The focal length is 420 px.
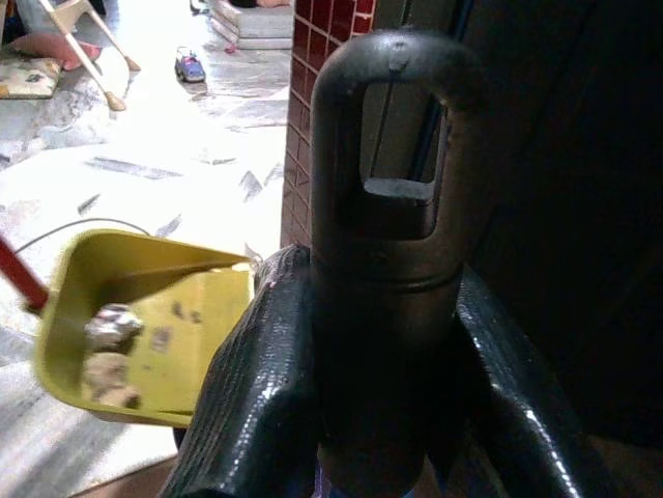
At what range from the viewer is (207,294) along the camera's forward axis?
68.1 centimetres

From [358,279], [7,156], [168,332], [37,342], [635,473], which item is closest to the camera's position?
[358,279]

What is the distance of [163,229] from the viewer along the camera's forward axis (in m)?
1.217

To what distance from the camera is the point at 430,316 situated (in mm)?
61

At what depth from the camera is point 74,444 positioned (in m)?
0.753

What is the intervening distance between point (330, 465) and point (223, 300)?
0.625 meters

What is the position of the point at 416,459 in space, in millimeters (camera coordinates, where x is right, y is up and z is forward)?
(15, -39, 77)

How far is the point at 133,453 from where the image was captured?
753 mm

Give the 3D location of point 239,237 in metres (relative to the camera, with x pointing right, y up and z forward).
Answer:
(-0.272, 0.024, 1.232)

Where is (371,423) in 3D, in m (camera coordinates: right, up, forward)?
(0.006, -0.030, 0.071)

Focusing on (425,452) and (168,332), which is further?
(168,332)

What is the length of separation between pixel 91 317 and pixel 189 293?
140mm

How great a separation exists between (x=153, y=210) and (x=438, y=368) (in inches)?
52.76

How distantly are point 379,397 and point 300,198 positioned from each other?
0.631 metres

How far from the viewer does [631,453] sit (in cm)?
88.8

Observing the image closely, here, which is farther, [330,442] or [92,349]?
[92,349]

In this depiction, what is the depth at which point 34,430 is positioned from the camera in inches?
30.07

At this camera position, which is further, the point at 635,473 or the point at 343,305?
the point at 635,473

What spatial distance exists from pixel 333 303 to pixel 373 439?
0.090ft

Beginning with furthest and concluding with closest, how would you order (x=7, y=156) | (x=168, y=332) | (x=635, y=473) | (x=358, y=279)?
(x=7, y=156), (x=635, y=473), (x=168, y=332), (x=358, y=279)

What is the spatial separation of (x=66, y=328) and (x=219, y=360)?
55.0 centimetres

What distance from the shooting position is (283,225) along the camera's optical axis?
80.1 centimetres

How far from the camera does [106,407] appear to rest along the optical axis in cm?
48.0
